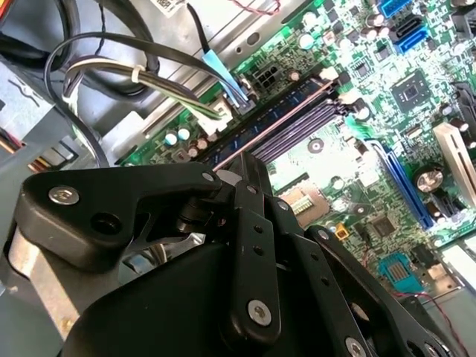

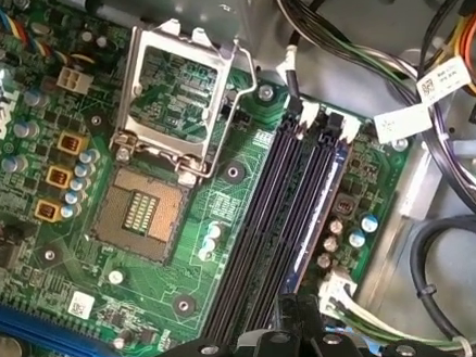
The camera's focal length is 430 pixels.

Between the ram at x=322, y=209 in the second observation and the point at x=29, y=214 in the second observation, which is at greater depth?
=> the point at x=29, y=214 in the second observation
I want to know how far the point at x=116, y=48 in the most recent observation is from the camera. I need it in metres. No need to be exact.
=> about 0.22 metres
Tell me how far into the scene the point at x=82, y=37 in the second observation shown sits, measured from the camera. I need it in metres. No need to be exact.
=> about 0.22 metres
